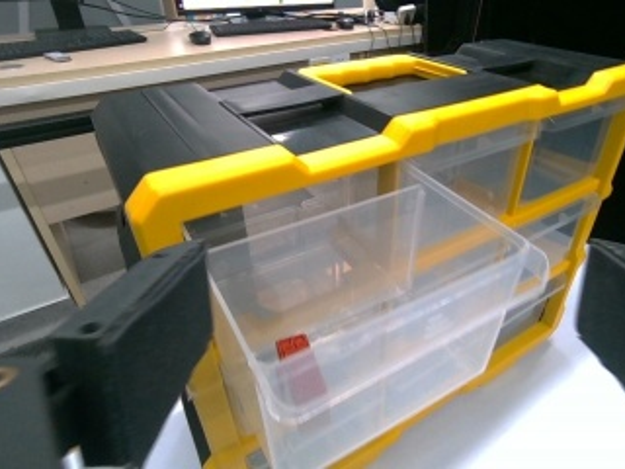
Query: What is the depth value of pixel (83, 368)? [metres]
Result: 0.06 metres
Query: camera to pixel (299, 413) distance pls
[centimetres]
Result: 12 centimetres
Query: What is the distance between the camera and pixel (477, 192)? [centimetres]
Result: 29 centimetres
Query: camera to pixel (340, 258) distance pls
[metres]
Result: 0.21 metres
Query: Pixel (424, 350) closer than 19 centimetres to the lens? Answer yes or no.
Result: yes
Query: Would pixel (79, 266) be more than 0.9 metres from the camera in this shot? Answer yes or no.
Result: yes
